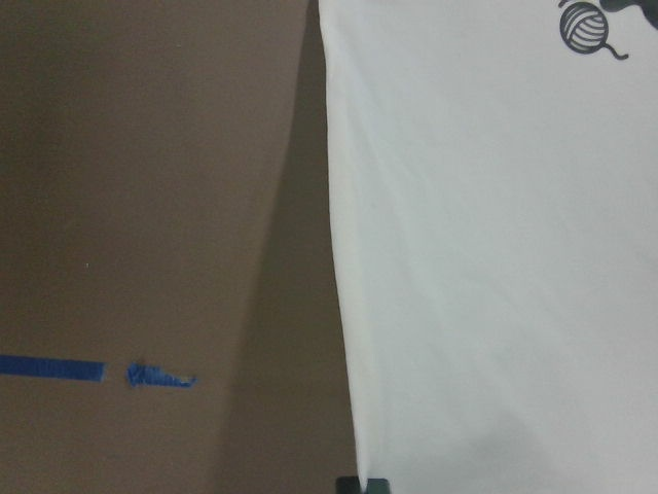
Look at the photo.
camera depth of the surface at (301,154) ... 26 cm
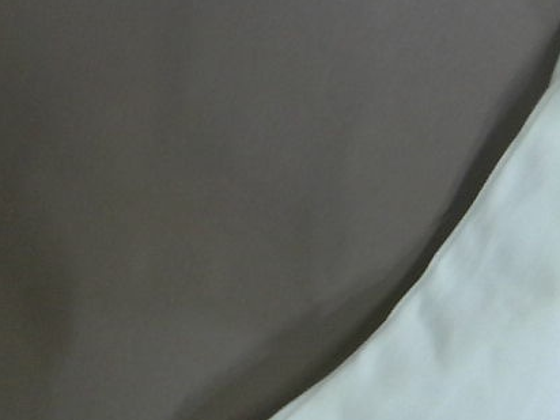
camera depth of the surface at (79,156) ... 18 cm
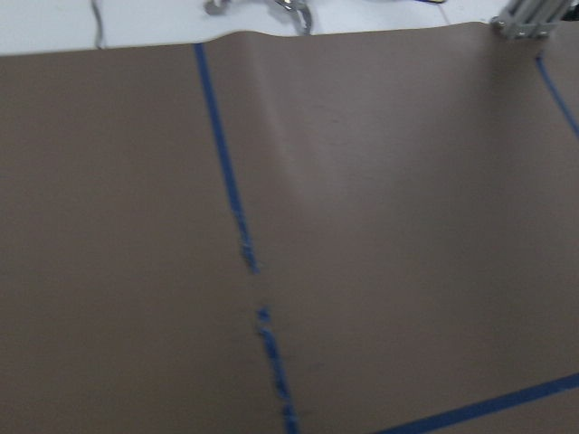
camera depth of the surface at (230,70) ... 41 cm
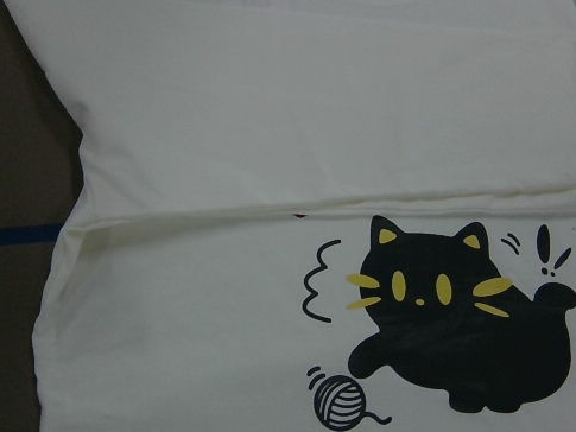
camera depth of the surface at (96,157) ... 33 cm
